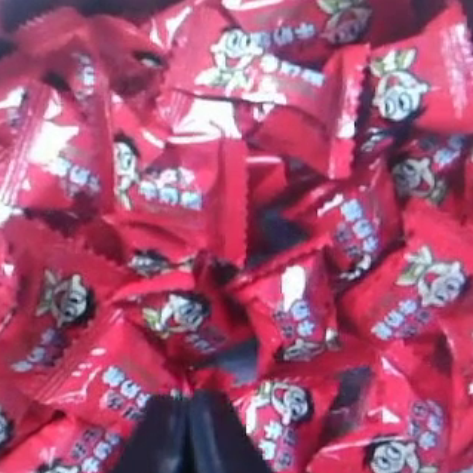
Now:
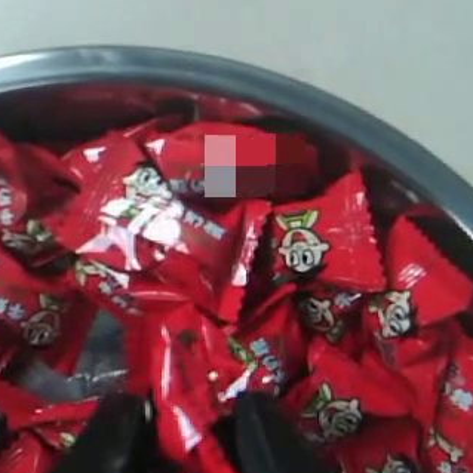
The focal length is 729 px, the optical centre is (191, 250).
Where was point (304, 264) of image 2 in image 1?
[401, 111]
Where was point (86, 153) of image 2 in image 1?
[168, 23]
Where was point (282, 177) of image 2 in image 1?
[374, 16]
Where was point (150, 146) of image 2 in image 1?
[230, 2]
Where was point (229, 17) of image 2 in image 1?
out of view
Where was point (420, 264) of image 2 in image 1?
out of view
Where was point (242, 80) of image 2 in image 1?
out of view
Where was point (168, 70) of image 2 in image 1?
out of view
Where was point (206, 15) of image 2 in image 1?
out of view
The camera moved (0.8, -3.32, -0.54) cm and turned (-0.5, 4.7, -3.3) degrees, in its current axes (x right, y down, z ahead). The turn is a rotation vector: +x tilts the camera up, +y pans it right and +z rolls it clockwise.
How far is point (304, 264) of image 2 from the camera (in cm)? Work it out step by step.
In image 1: (401, 111)
Lens distortion: small
With the camera's turn undone = (401, 111) rotated by (0.5, -4.7, 3.3) degrees = (346, 118)
Disparity in y = 118 - 264 = -146 px
Pixels from centre = 118 - 250 = -132 px
Depth = (focal length · move down - pixels from centre · move ahead) / disparity = (729 · (-3.32) - (-132) · (-0.54)) / (-146) = (-2420.28 - 71.28) / (-146) = -2491.56 / (-146) = 17.1 cm
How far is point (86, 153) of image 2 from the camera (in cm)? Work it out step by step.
In image 1: (168, 23)
Lens distortion: small
With the camera's turn undone = (168, 23) rotated by (0.5, -4.7, 3.3) degrees = (121, 12)
Disparity in y = 12 - 153 = -141 px
Pixels from centre = 12 - 250 = -238 px
Depth = (focal length · move down - pixels from centre · move ahead) / disparity = (729 · (-3.32) - (-238) · (-0.54)) / (-141) = (-2420.28 - 128.52) / (-141) = -2548.8 / (-141) = 18.1 cm
